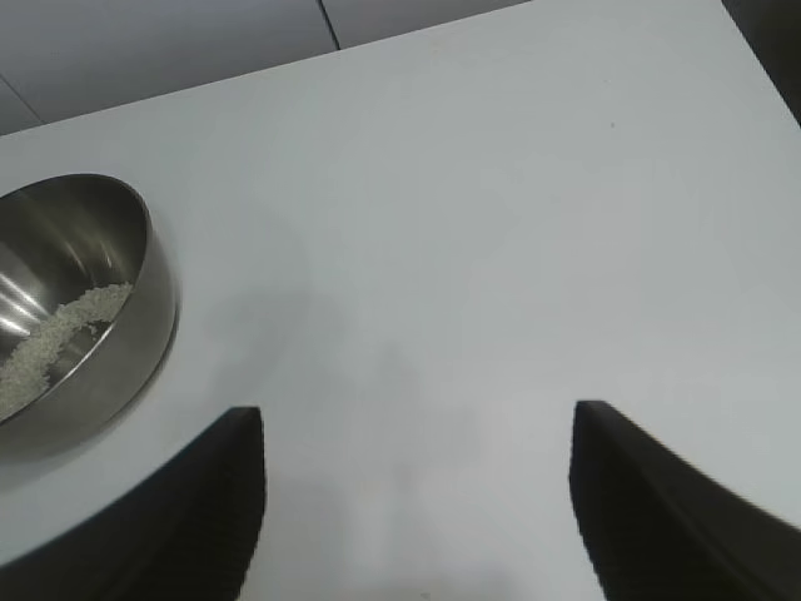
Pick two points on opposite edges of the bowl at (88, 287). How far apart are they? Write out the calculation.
Physical size ≈ 18.4 cm
Edges: (88, 174), (88, 435)
Size in pixels = 435 - 174 = 261 px
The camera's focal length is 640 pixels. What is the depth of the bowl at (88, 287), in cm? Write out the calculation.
Depth = focal length * physical size / size in pixels = 640 * 18.4 / 261 = 45.1 cm
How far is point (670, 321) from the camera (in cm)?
35.5
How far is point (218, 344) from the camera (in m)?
0.428
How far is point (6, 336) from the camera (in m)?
0.469
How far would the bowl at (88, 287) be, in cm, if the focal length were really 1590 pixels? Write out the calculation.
Depth = focal length * physical size / size in pixels = 1590 * 18.4 / 261 = 112.1 cm
